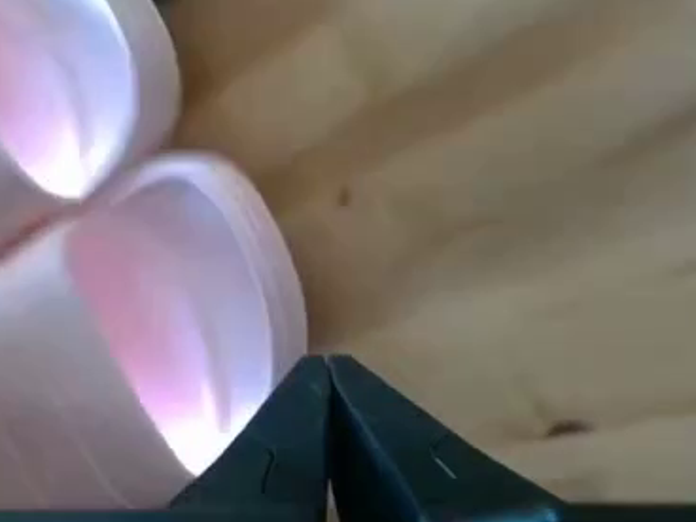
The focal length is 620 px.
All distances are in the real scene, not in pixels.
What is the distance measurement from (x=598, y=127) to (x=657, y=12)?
0.03 metres

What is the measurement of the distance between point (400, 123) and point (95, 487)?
0.14m

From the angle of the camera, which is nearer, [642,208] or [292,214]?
[642,208]

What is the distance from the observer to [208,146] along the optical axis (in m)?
0.20

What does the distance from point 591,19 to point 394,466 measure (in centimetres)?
12.9

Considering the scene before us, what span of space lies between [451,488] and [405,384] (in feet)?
0.42

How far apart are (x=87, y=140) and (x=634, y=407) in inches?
6.82

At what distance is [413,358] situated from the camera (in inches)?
7.39

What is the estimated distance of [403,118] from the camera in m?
0.17

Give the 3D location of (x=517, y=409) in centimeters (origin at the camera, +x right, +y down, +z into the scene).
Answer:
(4.7, 4.2, 18.0)

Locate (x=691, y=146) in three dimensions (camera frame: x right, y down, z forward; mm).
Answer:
(79, -26, 153)

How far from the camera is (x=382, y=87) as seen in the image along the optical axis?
6.87 inches

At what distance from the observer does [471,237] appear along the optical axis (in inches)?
6.86

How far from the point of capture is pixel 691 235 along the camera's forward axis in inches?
6.17

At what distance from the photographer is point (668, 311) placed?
162mm

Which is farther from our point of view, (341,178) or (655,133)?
(341,178)

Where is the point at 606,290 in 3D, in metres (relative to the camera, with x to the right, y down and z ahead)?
(0.065, 0.008, 0.166)

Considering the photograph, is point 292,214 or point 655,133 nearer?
point 655,133

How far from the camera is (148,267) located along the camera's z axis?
185 mm

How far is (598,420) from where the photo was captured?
6.81 inches

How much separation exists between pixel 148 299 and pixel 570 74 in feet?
0.43
